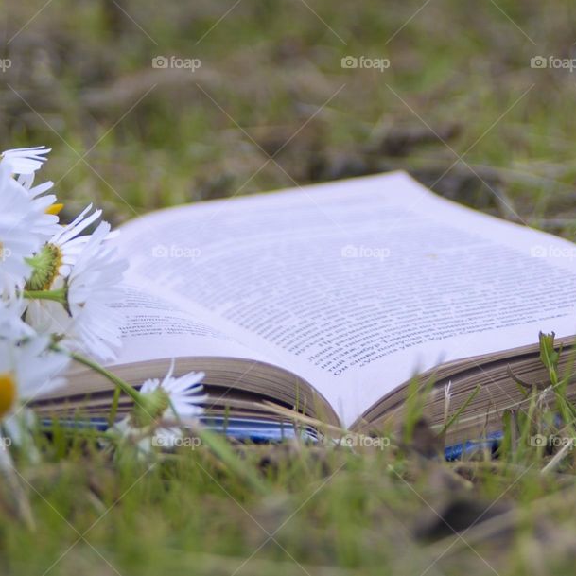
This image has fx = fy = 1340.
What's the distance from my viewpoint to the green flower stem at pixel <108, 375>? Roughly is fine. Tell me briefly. About 16 in.
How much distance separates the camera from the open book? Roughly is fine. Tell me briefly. Somewhere near 19 in.
